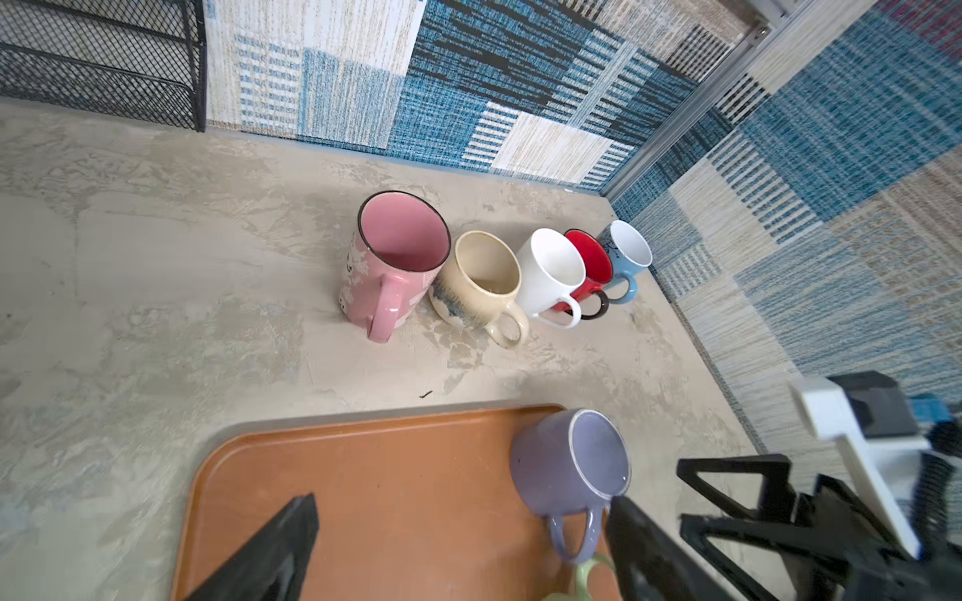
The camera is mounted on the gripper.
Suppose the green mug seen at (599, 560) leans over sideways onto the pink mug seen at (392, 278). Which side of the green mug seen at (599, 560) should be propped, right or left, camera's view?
left
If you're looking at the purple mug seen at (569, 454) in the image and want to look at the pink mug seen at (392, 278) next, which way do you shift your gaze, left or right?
left
